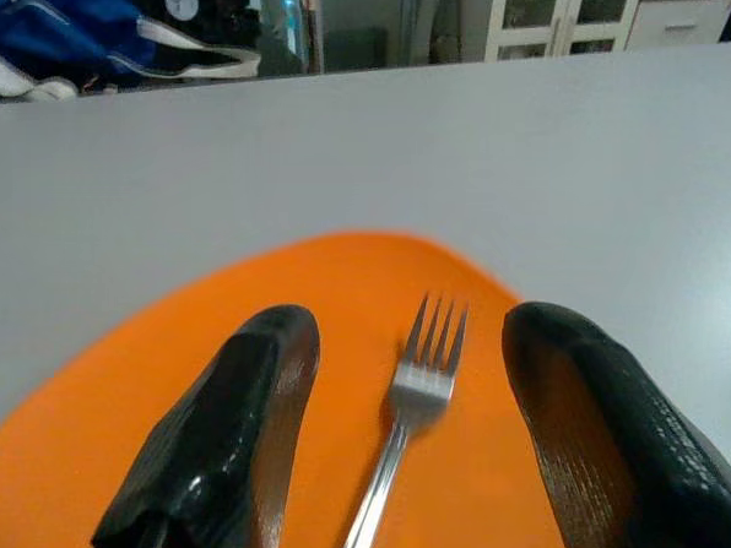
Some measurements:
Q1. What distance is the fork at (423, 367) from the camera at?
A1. 7.9in

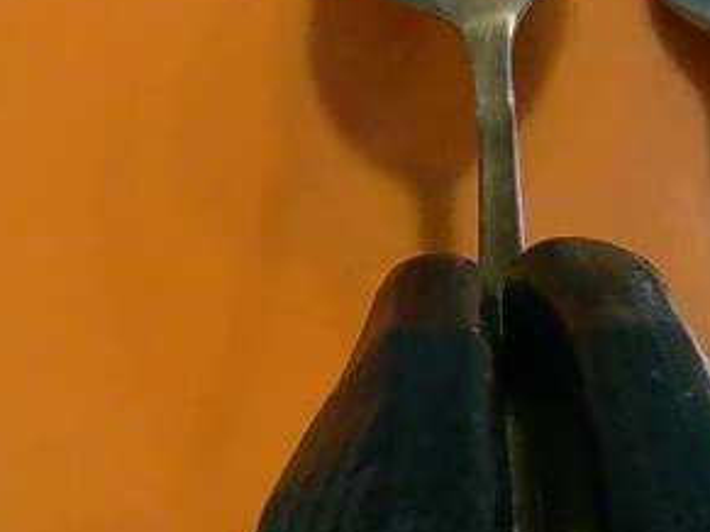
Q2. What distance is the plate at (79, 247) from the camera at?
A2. 5.4in

